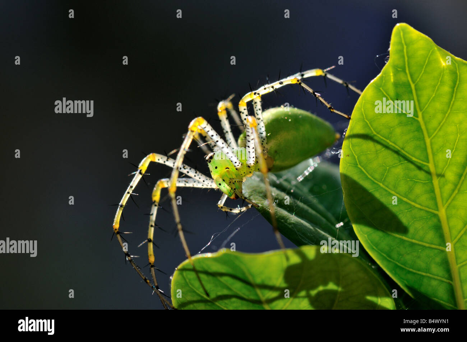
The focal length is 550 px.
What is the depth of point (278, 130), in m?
0.056
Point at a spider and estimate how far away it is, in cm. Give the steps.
Location: (232, 160)
Opposite edges: (122, 249), (337, 78)
Size in pixels = sqrt((337 - 122)^2 + (249 - 78)^2) = 275 px
Physical size ≈ 3.1 cm
Depth = focal length * physical size / size in pixels = 550 * 3.1 / 275 = 6.2 cm
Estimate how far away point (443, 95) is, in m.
0.037
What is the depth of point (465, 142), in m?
0.037
